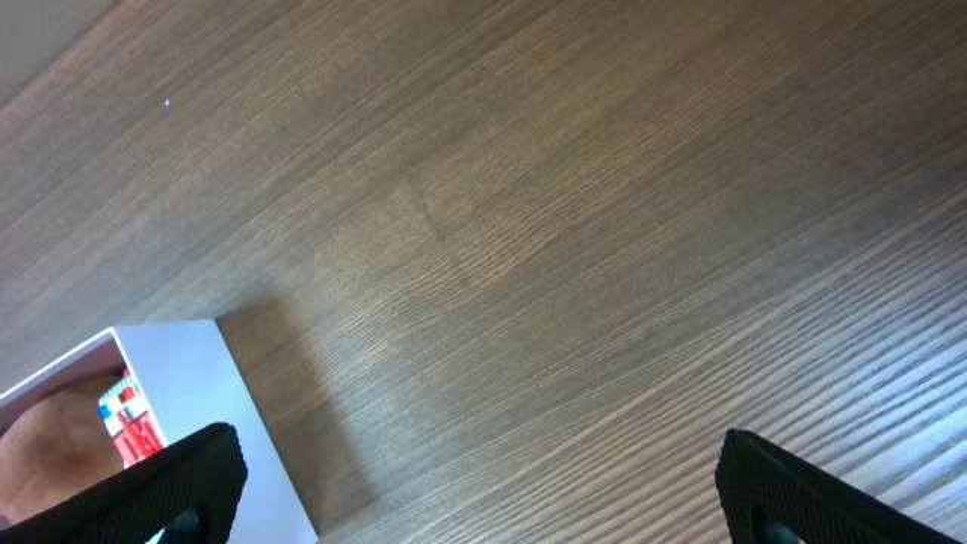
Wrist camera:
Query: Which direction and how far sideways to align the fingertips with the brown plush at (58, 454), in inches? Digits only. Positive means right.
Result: -11.0
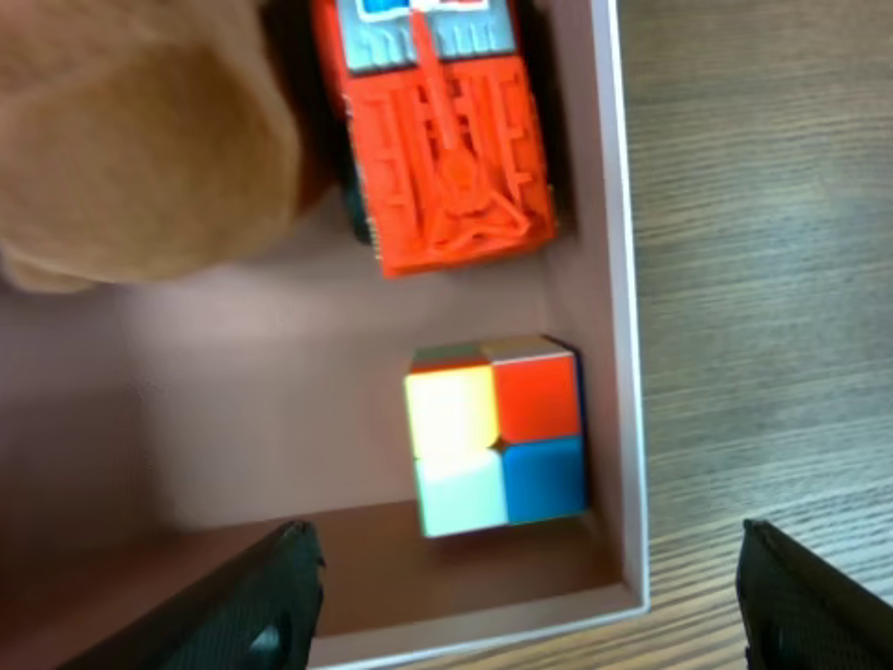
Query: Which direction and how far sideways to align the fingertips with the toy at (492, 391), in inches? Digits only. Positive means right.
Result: -0.4
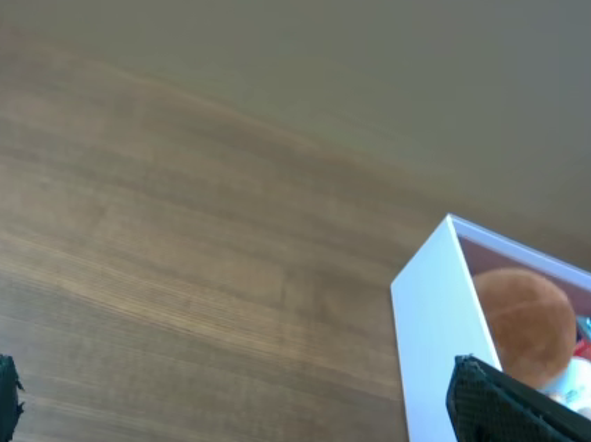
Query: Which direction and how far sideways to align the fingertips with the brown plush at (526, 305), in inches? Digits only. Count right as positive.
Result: +8.6
